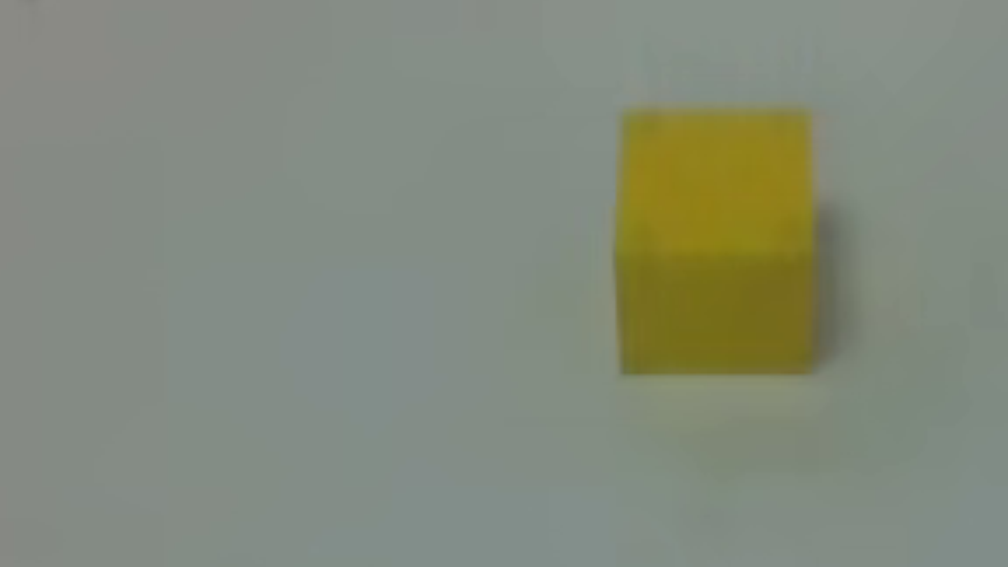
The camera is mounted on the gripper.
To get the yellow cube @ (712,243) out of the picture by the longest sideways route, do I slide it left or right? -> left
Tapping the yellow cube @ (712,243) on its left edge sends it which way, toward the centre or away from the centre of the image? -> away from the centre
